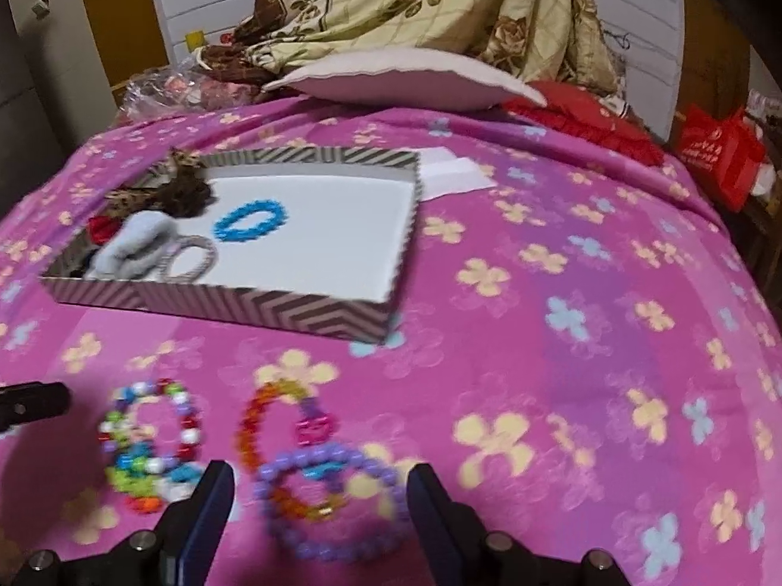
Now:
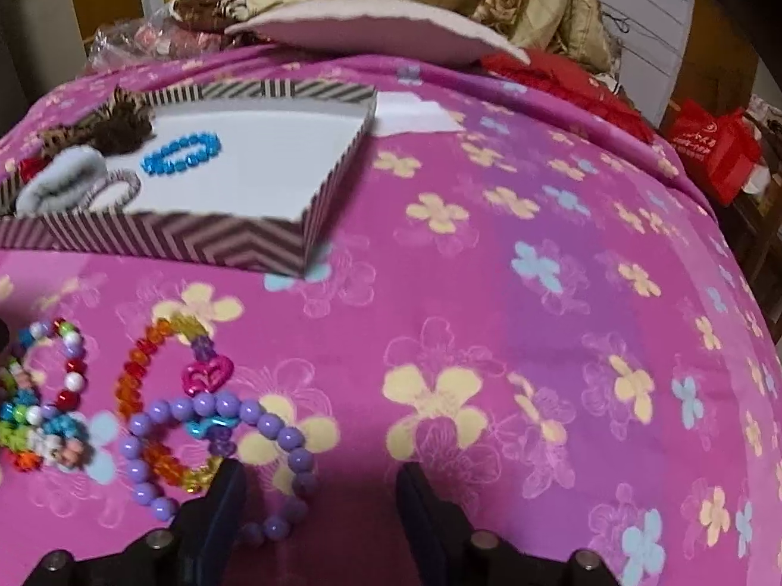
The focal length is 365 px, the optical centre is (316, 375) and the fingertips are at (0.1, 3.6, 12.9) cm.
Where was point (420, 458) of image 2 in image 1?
[486, 486]
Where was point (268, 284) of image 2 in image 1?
[354, 350]
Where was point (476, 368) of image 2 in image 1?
[523, 412]
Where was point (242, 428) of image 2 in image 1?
[351, 470]
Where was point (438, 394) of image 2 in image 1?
[497, 435]
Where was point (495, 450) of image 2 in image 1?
[542, 474]
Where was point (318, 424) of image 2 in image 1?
[409, 464]
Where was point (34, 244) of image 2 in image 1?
[117, 305]
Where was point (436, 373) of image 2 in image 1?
[494, 419]
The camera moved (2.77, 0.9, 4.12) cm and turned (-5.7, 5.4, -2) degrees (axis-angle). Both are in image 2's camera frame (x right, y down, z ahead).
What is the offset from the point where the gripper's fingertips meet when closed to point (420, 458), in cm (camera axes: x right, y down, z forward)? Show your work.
Match in image 1: (486, 486)
Lens distortion: too large to triangulate
Depth by eye ≈ 13.3 cm
Right of the camera ≈ 4.0 cm
Down from the camera ≈ 3.2 cm
Offset = (right, down, depth) - fingertips = (4.0, 3.2, 13.3) - (0.1, 3.6, 12.9) = (3.9, -0.4, 0.4) cm
Between the fingers? maybe
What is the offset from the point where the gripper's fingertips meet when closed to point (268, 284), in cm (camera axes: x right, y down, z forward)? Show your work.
Match in image 1: (354, 350)
Lens distortion: small
With the camera's turn undone = (354, 350) rotated by (5.7, -5.4, 2) degrees = (321, 314)
Parallax in x = 321 - 268 = 53 px
Pixels from centre = 321 - 316 = 5 px
Depth = (focal length · move right - pixels from centre · move ahead) / parallax = (365 · 2.77 - 5 · 4.12) / 53 = (1011.05 - 20.6) / 53 = 990.45 / 53 = 18.7 cm
Right of the camera = (x - centre x) · depth / focal length = (268 - 316) · 18.7 / 365 = -2.5 cm
Down from the camera = (y - centre y) · depth / focal length = (284 - 375) · 18.7 / 365 = -4.7 cm
Offset = (right, down, depth) - fingertips = (-2.5, -4.7, 18.7) - (0.1, 3.6, 12.9) = (-2.6, -8.3, 5.8) cm
Between the fingers? no
